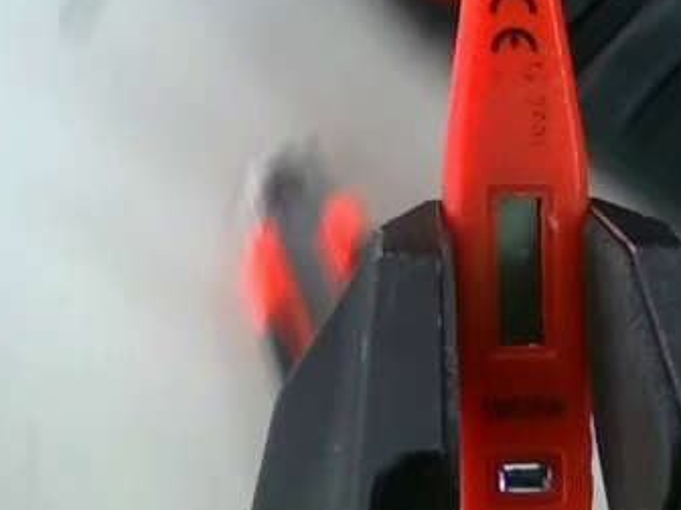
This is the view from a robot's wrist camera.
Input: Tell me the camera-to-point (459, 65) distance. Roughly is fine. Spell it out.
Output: nine centimetres
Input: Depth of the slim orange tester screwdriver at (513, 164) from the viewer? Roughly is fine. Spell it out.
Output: nine centimetres
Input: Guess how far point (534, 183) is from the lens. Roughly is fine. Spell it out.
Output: nine centimetres
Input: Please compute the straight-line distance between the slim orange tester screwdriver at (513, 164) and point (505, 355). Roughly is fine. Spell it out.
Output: two centimetres
